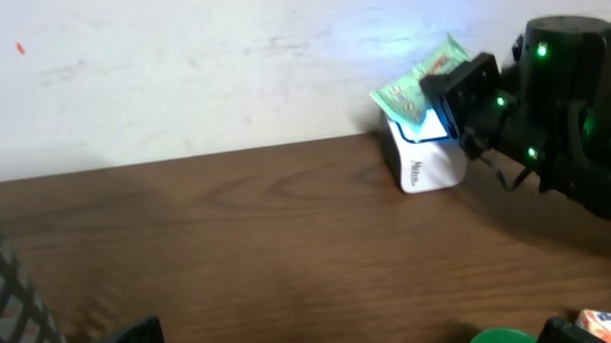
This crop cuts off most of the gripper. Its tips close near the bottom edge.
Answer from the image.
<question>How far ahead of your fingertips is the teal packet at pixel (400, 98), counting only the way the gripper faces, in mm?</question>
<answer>Still 398 mm.</answer>
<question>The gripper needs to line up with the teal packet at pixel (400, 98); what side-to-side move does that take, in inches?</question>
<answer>Maybe 2.4 in right.</answer>
